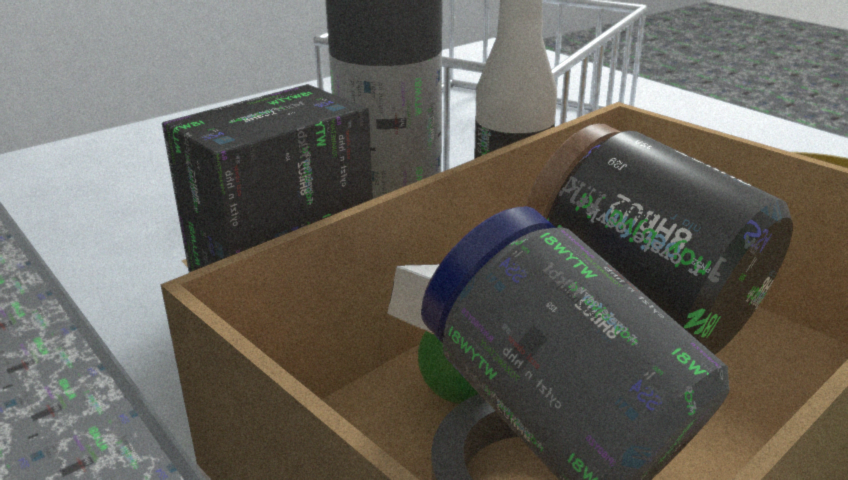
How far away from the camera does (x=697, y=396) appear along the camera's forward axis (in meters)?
0.267

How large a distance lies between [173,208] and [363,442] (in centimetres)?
48.8

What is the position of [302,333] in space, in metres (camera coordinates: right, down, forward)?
(-0.070, 0.054, 0.452)

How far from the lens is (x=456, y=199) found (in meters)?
0.504

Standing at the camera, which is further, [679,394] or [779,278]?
[779,278]

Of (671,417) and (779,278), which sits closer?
(671,417)

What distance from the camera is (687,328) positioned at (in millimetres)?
351

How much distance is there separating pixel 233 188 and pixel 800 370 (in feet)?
1.220

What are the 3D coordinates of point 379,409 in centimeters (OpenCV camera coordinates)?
(-2.7, 10.3, 47.5)

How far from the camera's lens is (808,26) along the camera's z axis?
4689 millimetres

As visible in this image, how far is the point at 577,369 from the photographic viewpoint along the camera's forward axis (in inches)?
10.81

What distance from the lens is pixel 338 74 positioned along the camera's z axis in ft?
1.944

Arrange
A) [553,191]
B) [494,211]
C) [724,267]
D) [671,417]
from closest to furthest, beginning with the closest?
[671,417], [724,267], [553,191], [494,211]

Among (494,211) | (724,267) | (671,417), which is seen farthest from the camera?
(494,211)

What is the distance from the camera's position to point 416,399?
1.585ft

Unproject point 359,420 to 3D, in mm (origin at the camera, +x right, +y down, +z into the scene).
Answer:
(-38, 108, 467)

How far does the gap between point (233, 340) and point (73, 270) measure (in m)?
0.343

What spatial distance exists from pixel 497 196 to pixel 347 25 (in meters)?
0.167

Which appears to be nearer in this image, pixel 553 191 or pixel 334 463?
pixel 334 463

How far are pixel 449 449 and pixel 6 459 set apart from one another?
1.567 metres

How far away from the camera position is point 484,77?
0.566 m

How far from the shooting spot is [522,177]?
1.787 feet

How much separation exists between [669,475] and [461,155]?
0.457 metres
